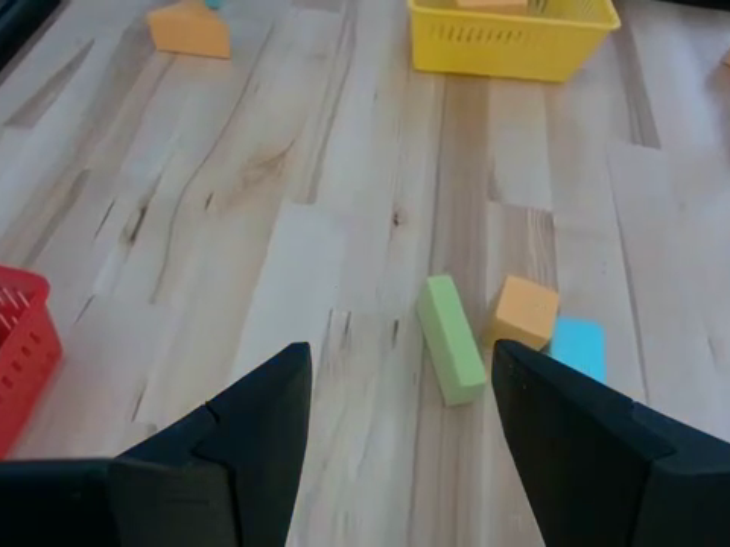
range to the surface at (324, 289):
11.0 inches.
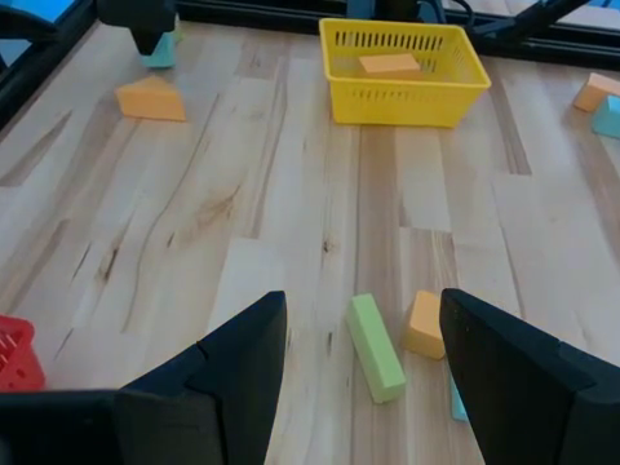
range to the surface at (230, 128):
15.9 inches.
